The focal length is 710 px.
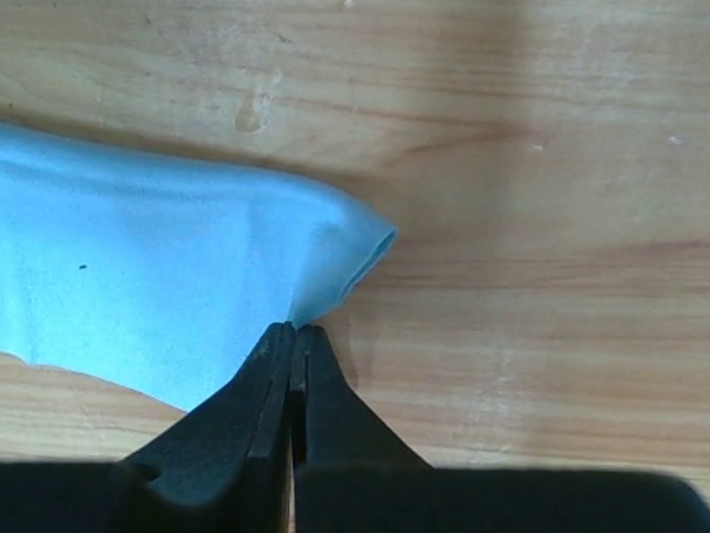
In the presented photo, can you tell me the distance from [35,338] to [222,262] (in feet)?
0.192

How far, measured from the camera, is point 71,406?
0.188 meters

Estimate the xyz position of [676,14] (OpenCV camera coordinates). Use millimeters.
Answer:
(53, -42, 118)

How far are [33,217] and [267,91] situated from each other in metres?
0.062

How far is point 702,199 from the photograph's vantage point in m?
0.135

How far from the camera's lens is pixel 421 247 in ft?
0.486

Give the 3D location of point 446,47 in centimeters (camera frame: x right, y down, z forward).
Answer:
(1.6, -3.9, 12.6)

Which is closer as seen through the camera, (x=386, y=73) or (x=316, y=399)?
(x=316, y=399)

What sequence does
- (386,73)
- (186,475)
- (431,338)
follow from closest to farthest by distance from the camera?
1. (186,475)
2. (386,73)
3. (431,338)

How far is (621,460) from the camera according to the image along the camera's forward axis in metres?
0.171

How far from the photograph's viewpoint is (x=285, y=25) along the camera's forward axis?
12.7 cm

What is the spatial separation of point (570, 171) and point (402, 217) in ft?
0.109

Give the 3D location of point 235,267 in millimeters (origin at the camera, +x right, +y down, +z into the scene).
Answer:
(-26, 0, 153)

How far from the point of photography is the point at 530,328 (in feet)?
0.509

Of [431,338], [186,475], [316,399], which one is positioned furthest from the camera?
[431,338]

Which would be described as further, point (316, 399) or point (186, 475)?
point (316, 399)

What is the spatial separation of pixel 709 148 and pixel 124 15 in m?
0.110

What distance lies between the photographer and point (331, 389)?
0.104 m

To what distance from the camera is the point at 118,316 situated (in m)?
0.166

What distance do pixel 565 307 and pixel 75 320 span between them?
0.370 feet

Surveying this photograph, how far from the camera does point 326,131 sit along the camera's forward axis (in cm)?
13.7

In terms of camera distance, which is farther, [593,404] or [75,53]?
[593,404]

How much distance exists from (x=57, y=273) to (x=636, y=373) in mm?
132
